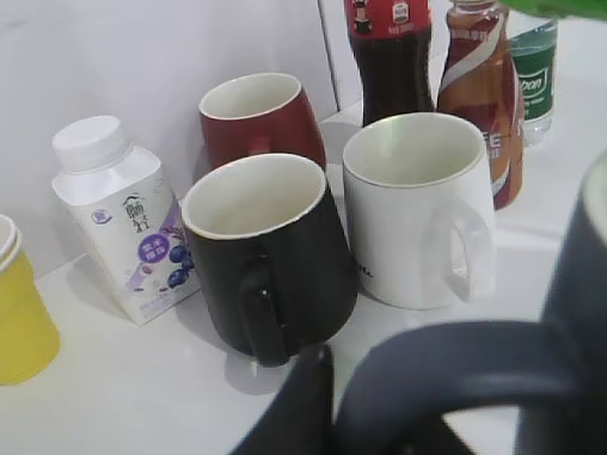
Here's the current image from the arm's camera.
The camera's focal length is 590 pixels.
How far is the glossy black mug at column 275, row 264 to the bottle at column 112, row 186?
0.114 m

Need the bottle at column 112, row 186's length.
0.128 m

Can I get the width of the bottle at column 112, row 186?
0.058 m

